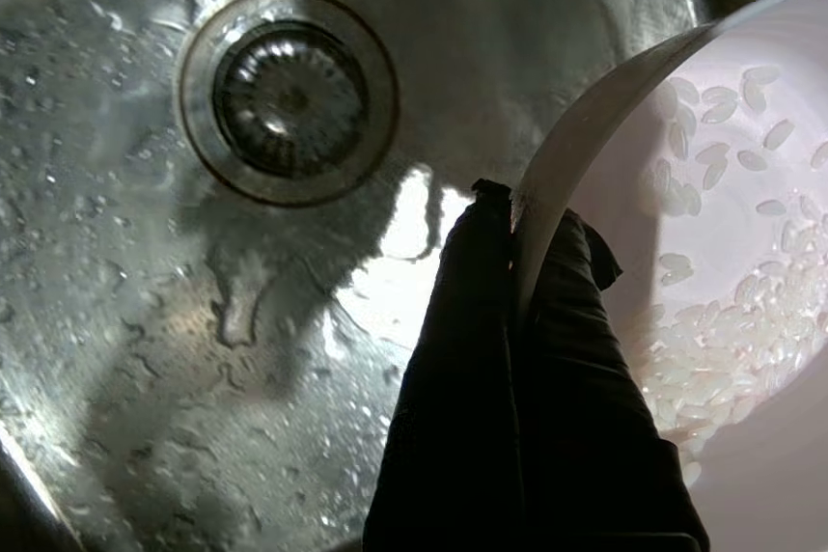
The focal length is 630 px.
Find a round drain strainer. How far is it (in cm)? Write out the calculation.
Location: (286, 69)
Edges: (179, 97), (395, 97)
Apparent span = 395 - 179 = 216 px
Physical span ≈ 11.1 cm
Depth = focal length × physical span / apparent span = 630 × 11.1 / 216 = 32.4 cm
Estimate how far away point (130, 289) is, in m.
0.345
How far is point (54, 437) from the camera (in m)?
0.357
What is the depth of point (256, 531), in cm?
39.8
